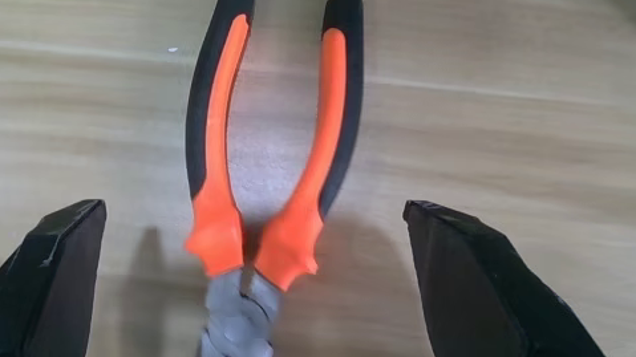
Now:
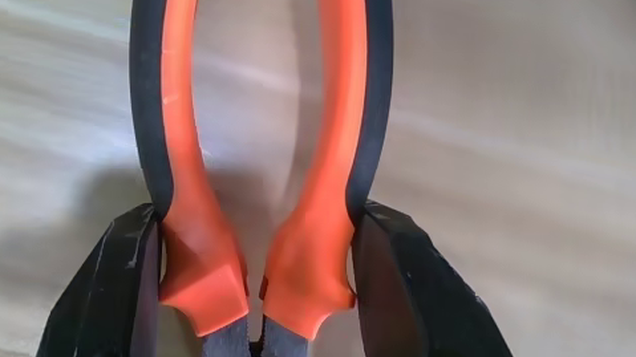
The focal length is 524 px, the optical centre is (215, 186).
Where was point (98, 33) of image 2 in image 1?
[145, 62]
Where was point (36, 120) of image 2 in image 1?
[112, 125]
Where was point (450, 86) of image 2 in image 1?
[401, 57]
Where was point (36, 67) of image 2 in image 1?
[108, 90]
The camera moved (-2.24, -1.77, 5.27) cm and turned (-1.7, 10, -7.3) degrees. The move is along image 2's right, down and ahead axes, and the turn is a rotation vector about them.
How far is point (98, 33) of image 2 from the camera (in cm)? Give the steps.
Same point in image 1: (145, 62)
Lens distortion: small
Without the rotation = (145, 62) rotated by (1.7, -10, 7.3) degrees = (66, 26)
Shift in x = 66 − 98 = -32 px
Pixels from centre = 66 − 215 = -149 px
Depth = (focal length × move right − pixels from centre × move ahead) ÷ shift = (524 × (-2.24) − (-149) × 5.27) ÷ (-32) = (-1173.76 − (-785.23)) ÷ (-32) = -388.53 ÷ (-32) = 12.1 cm
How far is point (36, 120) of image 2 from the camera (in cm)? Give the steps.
Same point in image 1: (112, 125)
Lens distortion: small
Without the rotation = (112, 125) rotated by (1.7, -10, 7.3) degrees = (22, 86)
Shift in y = 86 − 120 = -34 px
Pixels from centre = 86 − 186 = -100 px
Depth = (focal length × move down − pixels from centre × move ahead) ÷ shift = (524 × (-1.77) − (-100) × 5.27) ÷ (-34) = (-927.48 − (-527)) ÷ (-34) = -400.48 ÷ (-34) = 11.8 cm
